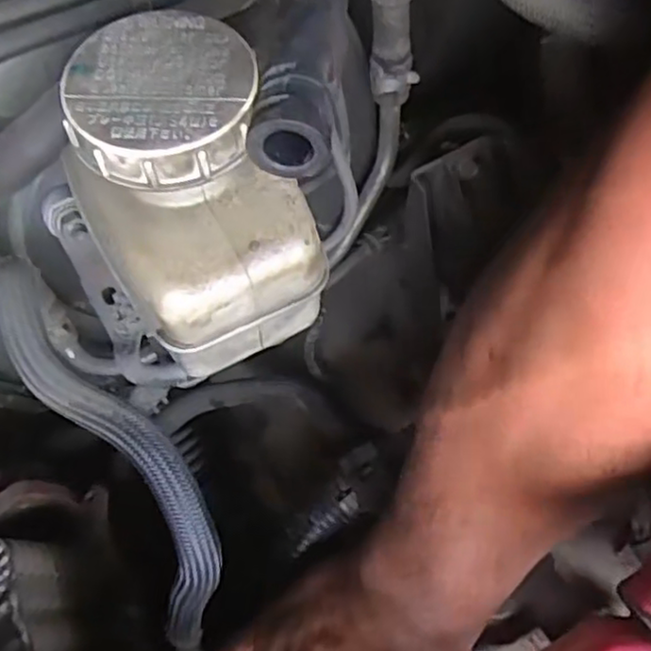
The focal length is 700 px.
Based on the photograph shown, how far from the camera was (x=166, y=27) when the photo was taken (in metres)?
0.201

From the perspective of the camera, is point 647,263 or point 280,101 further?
point 647,263

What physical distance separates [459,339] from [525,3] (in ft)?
0.371

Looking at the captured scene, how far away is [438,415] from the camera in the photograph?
0.266 metres

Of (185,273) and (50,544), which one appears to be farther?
(50,544)

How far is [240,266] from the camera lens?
204 mm

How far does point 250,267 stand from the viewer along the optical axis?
205 millimetres

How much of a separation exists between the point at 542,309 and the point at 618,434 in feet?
0.154

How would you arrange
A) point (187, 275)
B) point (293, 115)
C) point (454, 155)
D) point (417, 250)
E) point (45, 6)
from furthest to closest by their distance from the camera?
1. point (417, 250)
2. point (454, 155)
3. point (45, 6)
4. point (187, 275)
5. point (293, 115)

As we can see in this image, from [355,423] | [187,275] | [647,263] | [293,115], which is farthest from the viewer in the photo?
[355,423]

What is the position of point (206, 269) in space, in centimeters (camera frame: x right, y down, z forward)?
(-3.5, -1.6, 20.3)

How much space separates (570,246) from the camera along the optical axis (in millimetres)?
198

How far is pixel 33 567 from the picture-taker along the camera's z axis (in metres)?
0.422

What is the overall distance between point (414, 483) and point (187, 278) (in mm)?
139

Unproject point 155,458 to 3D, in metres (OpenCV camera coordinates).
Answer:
(-0.061, 0.047, 0.249)

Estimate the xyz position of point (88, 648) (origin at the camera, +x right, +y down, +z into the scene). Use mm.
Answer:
(-139, 189, 407)

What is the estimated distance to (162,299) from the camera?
7.92 inches

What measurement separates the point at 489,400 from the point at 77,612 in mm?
315

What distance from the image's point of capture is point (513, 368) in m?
0.220

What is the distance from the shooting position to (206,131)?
0.184 metres

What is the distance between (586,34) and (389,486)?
22.1cm

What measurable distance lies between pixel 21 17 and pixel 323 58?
160 millimetres

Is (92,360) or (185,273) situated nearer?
(185,273)
